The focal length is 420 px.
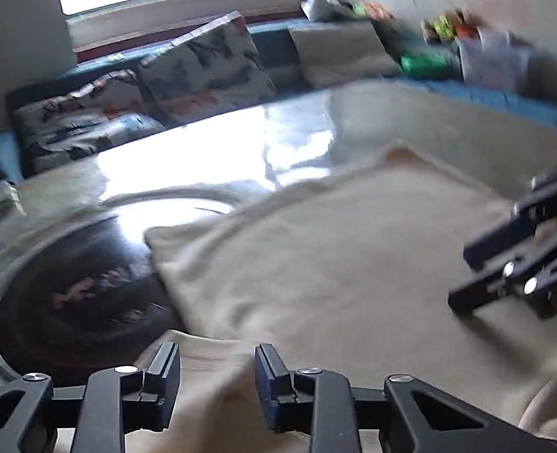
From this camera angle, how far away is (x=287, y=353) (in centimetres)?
22.0

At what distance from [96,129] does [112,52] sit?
844 mm

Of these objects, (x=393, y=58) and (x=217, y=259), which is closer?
(x=217, y=259)

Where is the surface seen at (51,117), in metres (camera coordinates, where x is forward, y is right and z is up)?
(1.647, -1.014, 0.515)

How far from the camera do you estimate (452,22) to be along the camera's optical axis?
2057mm

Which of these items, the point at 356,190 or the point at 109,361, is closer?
the point at 109,361

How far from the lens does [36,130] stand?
63.62 inches

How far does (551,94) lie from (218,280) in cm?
224.1

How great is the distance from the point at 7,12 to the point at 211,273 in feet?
6.82

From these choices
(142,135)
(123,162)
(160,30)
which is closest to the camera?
(123,162)

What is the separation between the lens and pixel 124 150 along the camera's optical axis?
0.59 meters

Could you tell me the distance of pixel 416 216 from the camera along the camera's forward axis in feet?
1.08

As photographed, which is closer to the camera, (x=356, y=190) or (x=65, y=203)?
(x=356, y=190)

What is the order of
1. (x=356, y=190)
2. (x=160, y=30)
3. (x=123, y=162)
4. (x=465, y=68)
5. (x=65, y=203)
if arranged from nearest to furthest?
1. (x=356, y=190)
2. (x=65, y=203)
3. (x=123, y=162)
4. (x=465, y=68)
5. (x=160, y=30)

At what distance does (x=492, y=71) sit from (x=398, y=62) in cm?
69.6

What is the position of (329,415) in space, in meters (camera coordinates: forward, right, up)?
(0.080, 0.012, -0.039)

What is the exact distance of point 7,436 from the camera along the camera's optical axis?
57mm

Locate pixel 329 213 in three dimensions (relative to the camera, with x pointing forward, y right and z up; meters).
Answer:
(0.346, 0.043, 0.011)

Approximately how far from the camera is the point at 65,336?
255 mm

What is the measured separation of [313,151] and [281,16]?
2474 millimetres

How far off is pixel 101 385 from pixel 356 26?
2564 mm

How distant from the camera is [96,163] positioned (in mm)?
559

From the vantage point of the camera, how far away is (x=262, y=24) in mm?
2391
